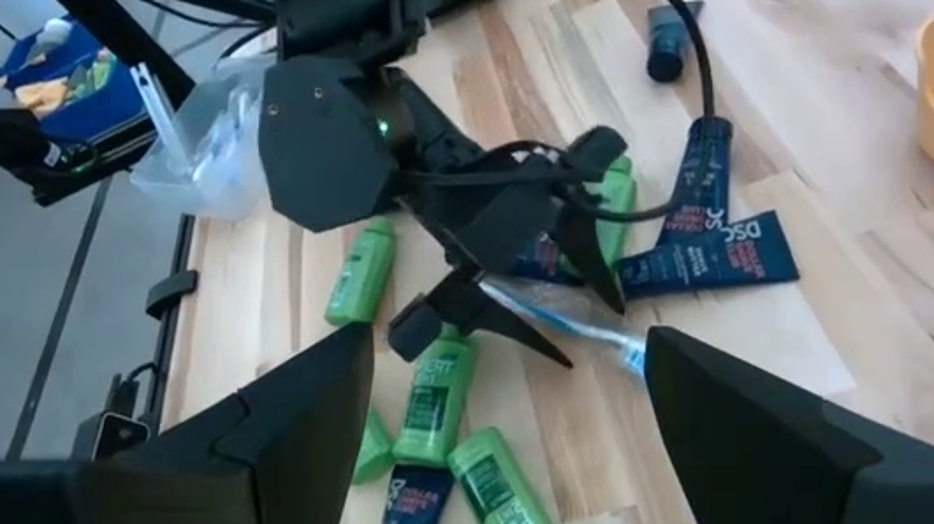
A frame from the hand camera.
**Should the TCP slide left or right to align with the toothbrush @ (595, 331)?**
right

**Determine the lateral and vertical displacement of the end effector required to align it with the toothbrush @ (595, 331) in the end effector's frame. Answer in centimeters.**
right by 7.9, down by 12.5

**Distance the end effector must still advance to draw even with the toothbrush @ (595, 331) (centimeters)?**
23.5

